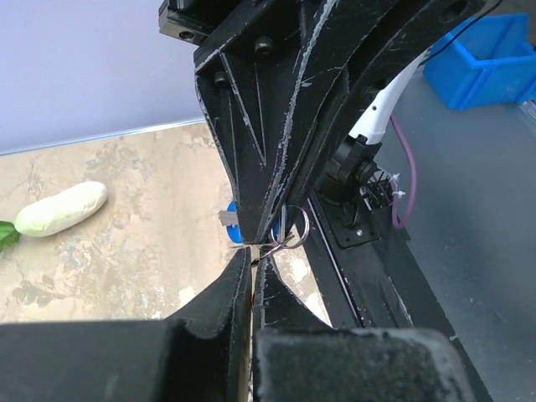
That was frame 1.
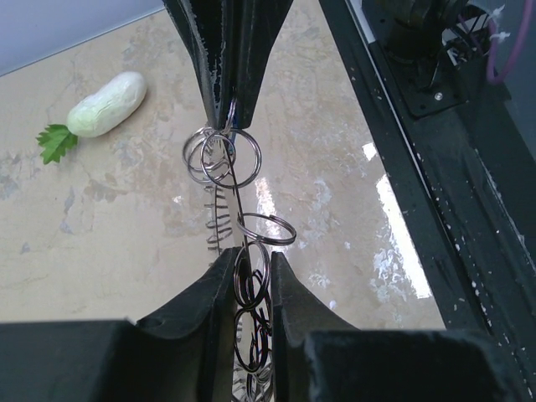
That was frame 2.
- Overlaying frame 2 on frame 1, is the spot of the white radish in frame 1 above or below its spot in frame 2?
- Below
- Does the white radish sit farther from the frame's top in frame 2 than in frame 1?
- No
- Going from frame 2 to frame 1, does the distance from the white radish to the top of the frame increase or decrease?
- Increase
